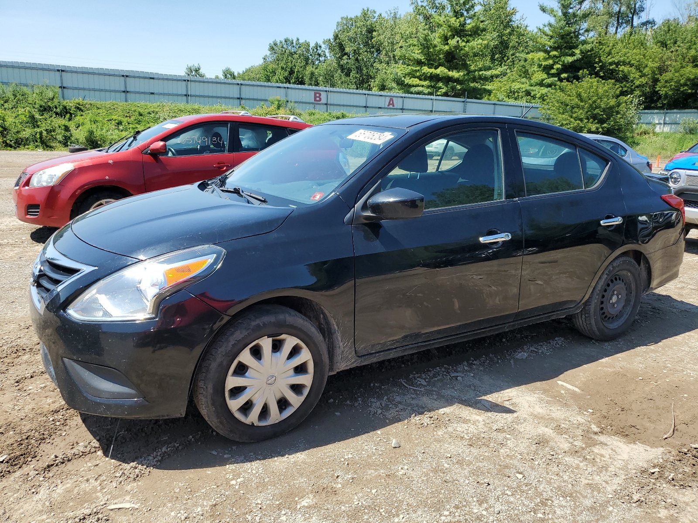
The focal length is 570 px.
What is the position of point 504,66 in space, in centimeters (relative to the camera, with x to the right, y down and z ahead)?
(1782, -2248, 6556)

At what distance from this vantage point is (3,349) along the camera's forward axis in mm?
4012

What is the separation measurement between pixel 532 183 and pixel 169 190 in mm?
2544

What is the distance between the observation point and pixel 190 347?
2.71 meters

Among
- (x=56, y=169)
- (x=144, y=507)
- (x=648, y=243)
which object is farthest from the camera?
(x=56, y=169)

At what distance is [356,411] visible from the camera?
136 inches

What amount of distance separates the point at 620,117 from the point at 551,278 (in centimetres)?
3328

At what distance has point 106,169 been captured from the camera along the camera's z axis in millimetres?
7160

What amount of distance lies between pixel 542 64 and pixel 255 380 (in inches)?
1827

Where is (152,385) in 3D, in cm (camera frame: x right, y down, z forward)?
(-93, 59, 270)

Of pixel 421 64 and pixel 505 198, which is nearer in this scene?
pixel 505 198

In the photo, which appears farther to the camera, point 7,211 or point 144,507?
point 7,211

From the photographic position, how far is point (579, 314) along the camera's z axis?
15.0 feet

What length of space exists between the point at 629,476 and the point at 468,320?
4.11 feet

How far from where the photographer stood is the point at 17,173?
1367cm

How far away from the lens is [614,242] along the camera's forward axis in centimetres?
438

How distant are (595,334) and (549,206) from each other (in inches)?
51.0

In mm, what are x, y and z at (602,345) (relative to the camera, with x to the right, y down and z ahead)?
(2079, 688, 4676)

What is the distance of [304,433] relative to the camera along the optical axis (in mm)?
3180

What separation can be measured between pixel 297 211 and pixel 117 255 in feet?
3.14

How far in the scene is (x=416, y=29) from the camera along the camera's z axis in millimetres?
59906

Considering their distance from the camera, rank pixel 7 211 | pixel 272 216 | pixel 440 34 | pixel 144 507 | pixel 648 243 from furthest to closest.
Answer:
1. pixel 440 34
2. pixel 7 211
3. pixel 648 243
4. pixel 272 216
5. pixel 144 507
